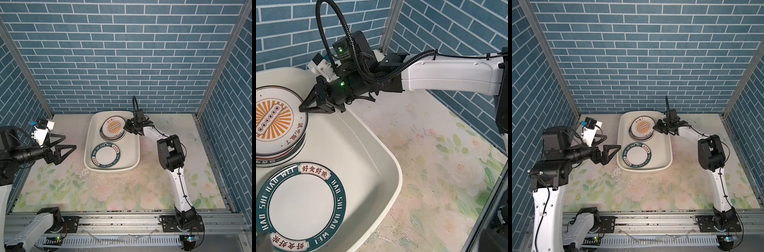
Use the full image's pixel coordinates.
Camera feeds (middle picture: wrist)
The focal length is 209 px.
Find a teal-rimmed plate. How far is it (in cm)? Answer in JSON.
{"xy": [300, 210], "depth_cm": 43.9}
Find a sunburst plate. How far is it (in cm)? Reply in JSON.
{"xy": [267, 121], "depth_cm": 52.5}
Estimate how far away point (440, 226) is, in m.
0.53
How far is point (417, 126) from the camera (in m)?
0.74
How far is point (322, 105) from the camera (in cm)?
47.7
